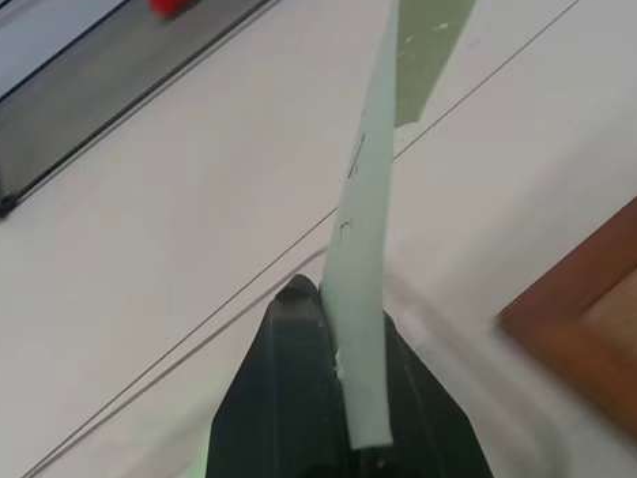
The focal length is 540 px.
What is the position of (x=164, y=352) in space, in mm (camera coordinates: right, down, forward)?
(-73, 54, 248)

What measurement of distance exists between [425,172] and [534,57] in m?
0.083

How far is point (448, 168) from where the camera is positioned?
0.253 metres

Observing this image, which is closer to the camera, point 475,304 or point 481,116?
point 475,304

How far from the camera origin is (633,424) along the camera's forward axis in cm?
15.3

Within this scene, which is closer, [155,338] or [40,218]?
[155,338]

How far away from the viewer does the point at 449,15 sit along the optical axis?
0.094 metres

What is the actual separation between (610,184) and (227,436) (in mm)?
202

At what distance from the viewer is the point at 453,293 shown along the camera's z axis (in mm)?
212

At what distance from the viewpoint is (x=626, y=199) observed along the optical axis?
0.688 feet

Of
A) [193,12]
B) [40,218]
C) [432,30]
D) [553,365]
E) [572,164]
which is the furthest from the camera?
[193,12]

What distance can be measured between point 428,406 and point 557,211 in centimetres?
17.3

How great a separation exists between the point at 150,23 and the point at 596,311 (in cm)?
42.7

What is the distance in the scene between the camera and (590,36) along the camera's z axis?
0.269m

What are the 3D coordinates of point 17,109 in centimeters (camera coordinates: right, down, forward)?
(-27.6, -11.9, 47.1)

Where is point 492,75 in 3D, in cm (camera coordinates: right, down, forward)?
(8.6, -8.2, 27.8)

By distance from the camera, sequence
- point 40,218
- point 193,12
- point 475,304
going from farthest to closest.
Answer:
point 193,12 > point 40,218 > point 475,304

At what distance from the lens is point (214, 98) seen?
36.1 centimetres

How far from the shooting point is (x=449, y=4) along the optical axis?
9.2 centimetres

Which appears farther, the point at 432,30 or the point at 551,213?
the point at 551,213

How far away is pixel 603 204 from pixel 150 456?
20.6 centimetres

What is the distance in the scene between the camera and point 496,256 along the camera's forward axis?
0.215 m
